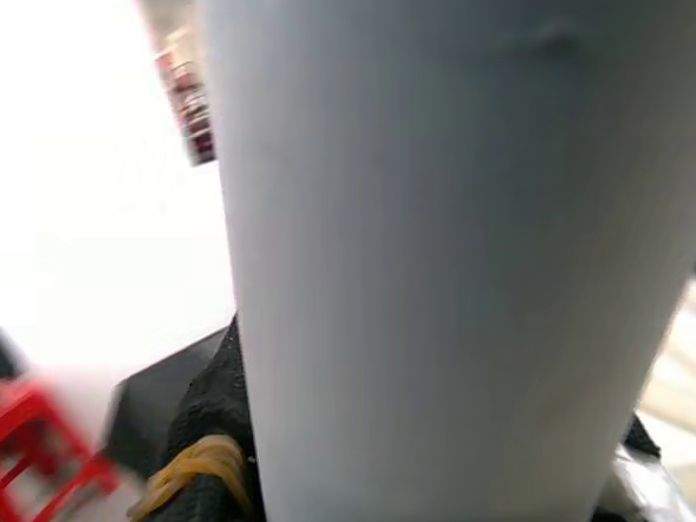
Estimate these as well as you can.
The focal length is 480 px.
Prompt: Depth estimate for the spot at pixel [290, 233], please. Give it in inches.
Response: Approximately 2 inches

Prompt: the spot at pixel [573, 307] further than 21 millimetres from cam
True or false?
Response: True

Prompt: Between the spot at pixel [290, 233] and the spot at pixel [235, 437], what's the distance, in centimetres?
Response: Approximately 4 centimetres

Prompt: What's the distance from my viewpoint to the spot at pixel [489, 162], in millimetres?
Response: Approximately 42 millimetres

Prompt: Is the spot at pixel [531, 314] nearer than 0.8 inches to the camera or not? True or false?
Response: False

